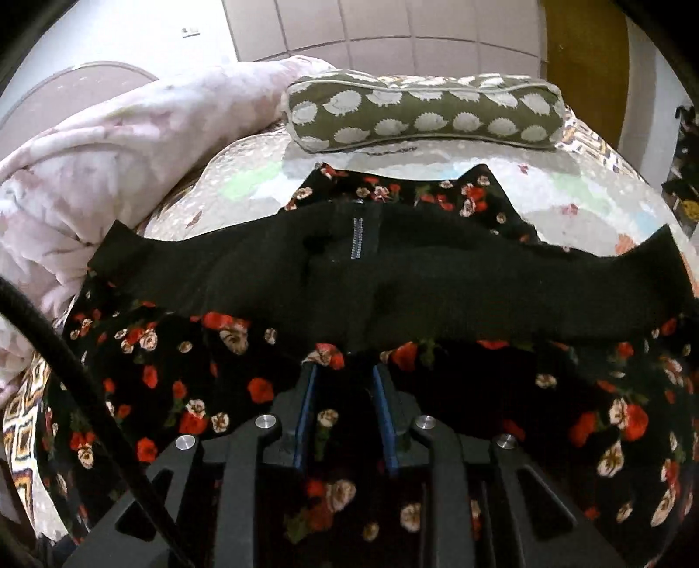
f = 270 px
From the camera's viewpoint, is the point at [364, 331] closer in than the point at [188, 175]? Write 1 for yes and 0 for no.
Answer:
1
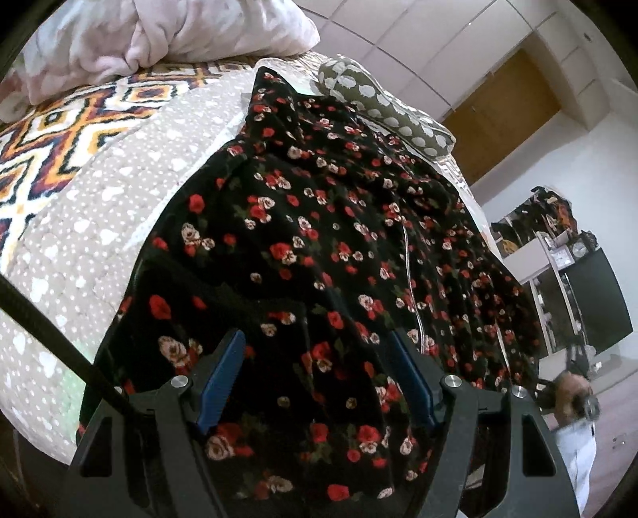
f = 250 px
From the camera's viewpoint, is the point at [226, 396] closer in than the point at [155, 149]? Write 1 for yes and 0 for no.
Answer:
1
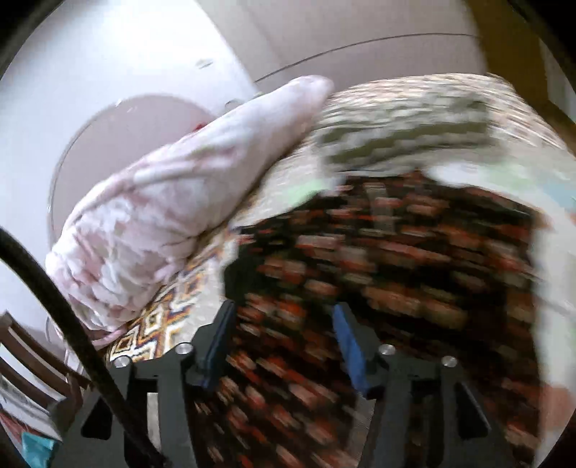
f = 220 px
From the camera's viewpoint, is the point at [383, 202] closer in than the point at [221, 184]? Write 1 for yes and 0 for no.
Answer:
1
